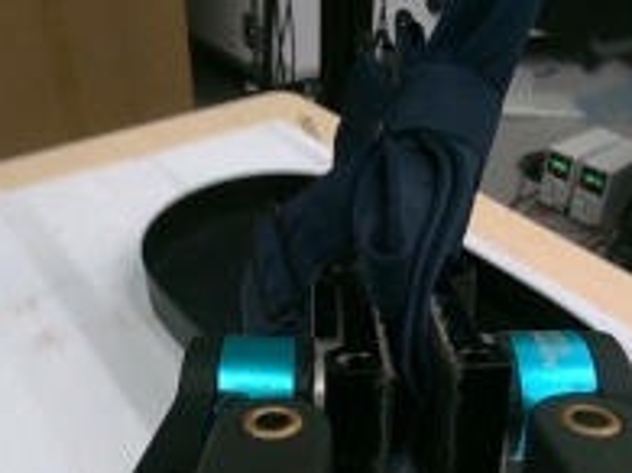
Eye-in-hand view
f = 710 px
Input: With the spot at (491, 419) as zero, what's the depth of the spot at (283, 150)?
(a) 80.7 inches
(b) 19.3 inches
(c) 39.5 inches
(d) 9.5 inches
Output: b
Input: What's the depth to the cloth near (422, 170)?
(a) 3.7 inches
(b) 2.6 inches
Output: a
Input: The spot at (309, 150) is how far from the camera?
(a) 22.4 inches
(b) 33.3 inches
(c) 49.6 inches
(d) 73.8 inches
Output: a
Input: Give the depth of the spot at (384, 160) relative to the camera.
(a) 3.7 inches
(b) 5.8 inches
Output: a
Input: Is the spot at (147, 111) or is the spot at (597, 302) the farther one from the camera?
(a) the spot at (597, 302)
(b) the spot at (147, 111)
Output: b
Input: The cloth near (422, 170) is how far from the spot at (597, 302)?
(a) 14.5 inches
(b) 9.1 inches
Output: a
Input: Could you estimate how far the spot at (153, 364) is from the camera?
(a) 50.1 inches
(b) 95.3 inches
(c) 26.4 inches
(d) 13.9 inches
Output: d
